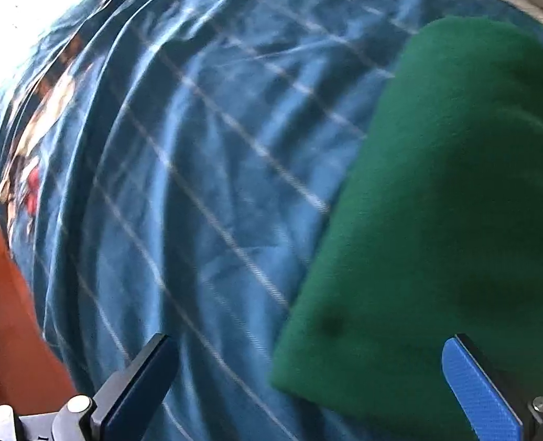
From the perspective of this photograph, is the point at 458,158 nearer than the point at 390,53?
Yes

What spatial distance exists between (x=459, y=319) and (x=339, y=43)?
258 mm

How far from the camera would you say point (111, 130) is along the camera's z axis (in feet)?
0.95

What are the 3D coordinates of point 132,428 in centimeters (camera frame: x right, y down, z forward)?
(-4.3, 6.0, 7.3)

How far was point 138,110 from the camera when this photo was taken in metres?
0.29

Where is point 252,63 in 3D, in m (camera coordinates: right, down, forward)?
(-0.022, -0.151, 0.280)

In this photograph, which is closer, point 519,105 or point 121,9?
point 519,105

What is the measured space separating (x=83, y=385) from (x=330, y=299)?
0.24m

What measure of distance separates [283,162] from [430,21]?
22.4 cm

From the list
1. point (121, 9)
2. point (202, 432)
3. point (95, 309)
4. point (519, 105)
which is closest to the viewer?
point (519, 105)

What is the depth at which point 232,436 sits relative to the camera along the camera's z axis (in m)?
0.19

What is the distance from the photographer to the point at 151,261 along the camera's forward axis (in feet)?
0.81

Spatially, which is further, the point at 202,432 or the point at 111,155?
the point at 111,155

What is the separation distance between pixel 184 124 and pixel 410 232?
0.21m

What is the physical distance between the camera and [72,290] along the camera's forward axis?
0.820 ft

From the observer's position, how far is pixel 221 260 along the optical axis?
0.24 metres

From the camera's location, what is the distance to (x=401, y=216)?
0.516 ft

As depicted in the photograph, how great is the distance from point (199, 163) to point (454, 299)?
21.5cm

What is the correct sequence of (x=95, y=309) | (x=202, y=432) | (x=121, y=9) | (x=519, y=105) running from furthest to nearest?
(x=121, y=9)
(x=95, y=309)
(x=202, y=432)
(x=519, y=105)

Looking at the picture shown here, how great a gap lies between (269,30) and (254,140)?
0.13 m

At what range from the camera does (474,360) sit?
0.258ft

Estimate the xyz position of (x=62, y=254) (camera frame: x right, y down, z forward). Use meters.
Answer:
(-0.201, 0.028, 0.256)

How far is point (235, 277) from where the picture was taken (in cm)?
23.0
